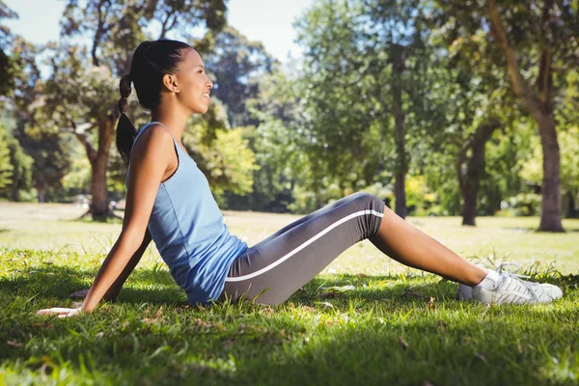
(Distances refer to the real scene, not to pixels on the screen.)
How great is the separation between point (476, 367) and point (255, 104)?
55146 mm

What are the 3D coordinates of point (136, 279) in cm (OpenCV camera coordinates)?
(-136, 77, 457)

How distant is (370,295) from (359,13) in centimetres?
1962

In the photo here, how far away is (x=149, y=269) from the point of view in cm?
527

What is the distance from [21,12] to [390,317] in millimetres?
18714

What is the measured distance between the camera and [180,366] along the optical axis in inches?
73.2

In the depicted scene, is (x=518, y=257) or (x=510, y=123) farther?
(x=510, y=123)

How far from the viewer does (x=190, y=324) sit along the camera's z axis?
2561 millimetres

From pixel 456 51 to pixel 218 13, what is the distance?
8964 millimetres

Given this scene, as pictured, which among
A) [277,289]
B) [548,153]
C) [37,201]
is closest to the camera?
[277,289]

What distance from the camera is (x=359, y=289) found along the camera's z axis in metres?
4.15

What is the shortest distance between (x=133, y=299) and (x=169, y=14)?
18.1 meters

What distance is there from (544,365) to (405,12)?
68.5 ft

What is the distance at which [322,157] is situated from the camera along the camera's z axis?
872 inches

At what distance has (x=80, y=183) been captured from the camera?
4031cm

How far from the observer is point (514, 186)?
36.3 meters

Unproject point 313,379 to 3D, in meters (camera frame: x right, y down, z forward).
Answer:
(0.08, 0.64, 1.78)

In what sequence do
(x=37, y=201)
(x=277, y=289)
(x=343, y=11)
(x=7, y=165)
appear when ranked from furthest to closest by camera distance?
(x=37, y=201)
(x=7, y=165)
(x=343, y=11)
(x=277, y=289)

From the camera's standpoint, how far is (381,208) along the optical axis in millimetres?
3021

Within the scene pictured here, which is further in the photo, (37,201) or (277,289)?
(37,201)

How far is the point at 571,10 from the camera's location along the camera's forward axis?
580 inches

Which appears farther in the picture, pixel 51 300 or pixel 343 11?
pixel 343 11

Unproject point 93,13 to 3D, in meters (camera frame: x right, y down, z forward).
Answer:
(-7.51, -6.85, 19.70)
